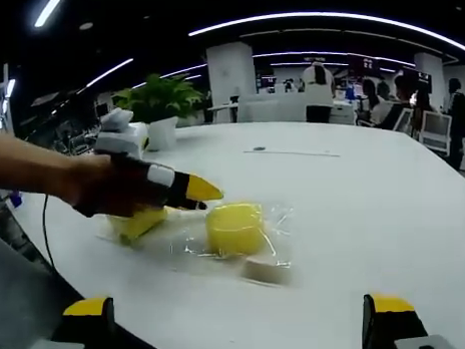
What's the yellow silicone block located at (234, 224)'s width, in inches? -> 2.6
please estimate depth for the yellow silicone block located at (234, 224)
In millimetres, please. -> 250
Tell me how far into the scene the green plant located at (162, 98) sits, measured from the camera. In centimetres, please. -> 70.7
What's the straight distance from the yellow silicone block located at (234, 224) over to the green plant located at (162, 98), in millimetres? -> 698
